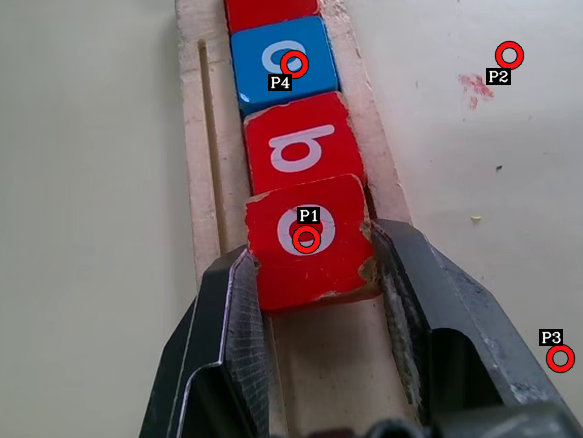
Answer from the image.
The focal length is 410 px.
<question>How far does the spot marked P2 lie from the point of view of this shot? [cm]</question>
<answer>13.8 cm.</answer>
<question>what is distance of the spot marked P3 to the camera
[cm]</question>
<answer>10.1 cm.</answer>
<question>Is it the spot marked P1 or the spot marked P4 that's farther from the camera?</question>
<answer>The spot marked P4.</answer>
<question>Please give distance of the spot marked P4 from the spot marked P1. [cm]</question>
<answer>6.3 cm.</answer>
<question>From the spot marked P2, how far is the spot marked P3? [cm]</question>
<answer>9.6 cm.</answer>
